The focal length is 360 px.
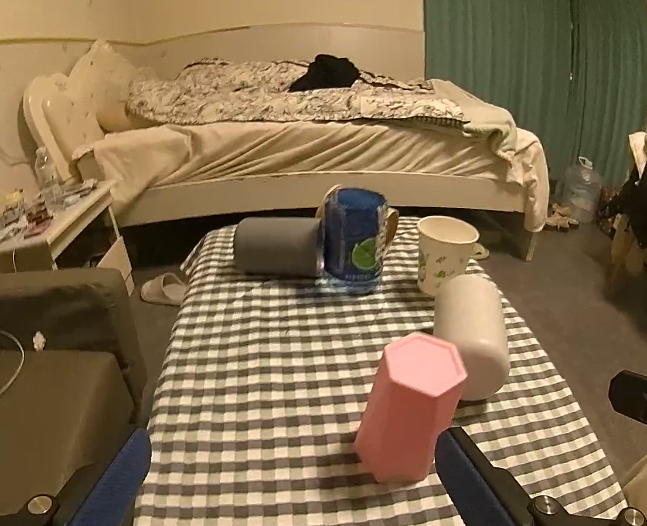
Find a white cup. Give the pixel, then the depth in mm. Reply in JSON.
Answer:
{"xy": [473, 338], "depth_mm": 266}

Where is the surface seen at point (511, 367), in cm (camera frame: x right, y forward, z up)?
(19.3, 31.9, -9.6)

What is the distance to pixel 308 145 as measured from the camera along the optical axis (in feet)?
4.177

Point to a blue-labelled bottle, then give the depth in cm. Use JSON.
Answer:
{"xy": [356, 241], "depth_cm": 38.4}

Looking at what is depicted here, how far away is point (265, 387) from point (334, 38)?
277.5cm

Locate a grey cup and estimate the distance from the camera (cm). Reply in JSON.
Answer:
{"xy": [276, 247], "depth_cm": 41.7}

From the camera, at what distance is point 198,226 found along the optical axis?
1.668 metres

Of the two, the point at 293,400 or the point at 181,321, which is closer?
the point at 293,400

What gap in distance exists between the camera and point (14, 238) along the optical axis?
73.8cm

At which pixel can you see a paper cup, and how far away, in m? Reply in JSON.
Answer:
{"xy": [446, 253], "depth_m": 0.378}

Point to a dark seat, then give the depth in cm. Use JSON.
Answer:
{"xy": [33, 358], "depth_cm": 57.0}

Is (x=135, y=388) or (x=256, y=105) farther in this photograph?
(x=256, y=105)

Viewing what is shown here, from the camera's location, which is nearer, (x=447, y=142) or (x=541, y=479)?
(x=541, y=479)

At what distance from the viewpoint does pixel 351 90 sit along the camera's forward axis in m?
1.684

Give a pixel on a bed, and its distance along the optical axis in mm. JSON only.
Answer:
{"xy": [306, 150], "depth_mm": 1281}

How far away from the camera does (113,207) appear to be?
3.929 ft

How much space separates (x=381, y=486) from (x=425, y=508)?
0.037 meters

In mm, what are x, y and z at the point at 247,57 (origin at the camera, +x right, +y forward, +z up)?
(-517, 2365, 1577)

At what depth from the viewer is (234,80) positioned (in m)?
1.673

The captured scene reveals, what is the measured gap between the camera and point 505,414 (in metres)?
0.270

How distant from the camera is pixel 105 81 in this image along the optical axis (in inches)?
57.89

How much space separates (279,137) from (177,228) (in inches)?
29.83

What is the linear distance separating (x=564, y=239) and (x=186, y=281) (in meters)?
2.131
